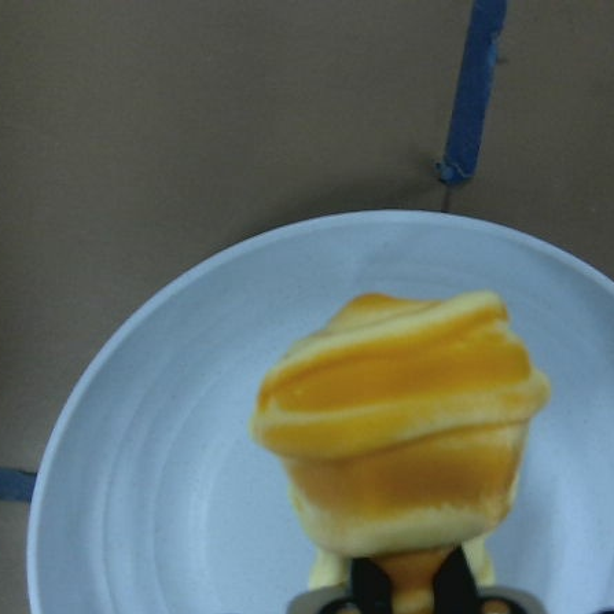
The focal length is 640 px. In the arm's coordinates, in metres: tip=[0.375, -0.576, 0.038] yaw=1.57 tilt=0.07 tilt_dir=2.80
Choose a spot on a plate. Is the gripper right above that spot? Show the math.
Plate: pixel (147, 453)
Spot straight below the gripper: (402, 559)
Gap right in the image ≈ -0.072 m
Gap up in the image ≈ 0.021 m
Image right, in the arm's axes = (cos(yaw), sin(yaw)) = (cos(1.57), sin(1.57)) = (0.001, 1.000)
Image up, in the arm's axes = (-sin(yaw), cos(yaw)) = (-1.000, 0.001)
Move = gap right × image right + gap up × image up = -0.072 × (0.001, 1.000) + 0.021 × (-1.000, 0.001) = (-0.021, -0.072) m
New position = tip + move = (0.375, -0.576) + (-0.021, -0.072) = (0.354, -0.648) m
Length of the move = √((-0.021)² + (-0.072)²) = 0.075 m
Lined up (within 0.02 m)? 0.075 ≥ 0.02, so no
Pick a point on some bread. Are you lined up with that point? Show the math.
Bread: pixel (401, 412)
Spot straight below the gripper: (402, 559)
Gap right in the image ≈ -0.003 m
Gap up in the image ≈ 0.044 m
Image right, in the arm's axes = (cos(yaw), sin(yaw)) = (cos(1.57), sin(1.57)) = (0.001, 1.000)
Image up, in the arm's axes = (-sin(yaw), cos(yaw)) = (-1.000, 0.001)
Move = gap right × image right + gap up × image up = -0.003 × (0.001, 1.000) + 0.044 × (-1.000, 0.001) = (-0.044, -0.003) m
New position = tip + move = (0.375, -0.576) + (-0.044, -0.003) = (0.331, -0.579) m
Length of the move = √((-0.044)² + (-0.003)²) = 0.044 m
Lined up (within 0.02 m)? 0.044 ≥ 0.02, so no
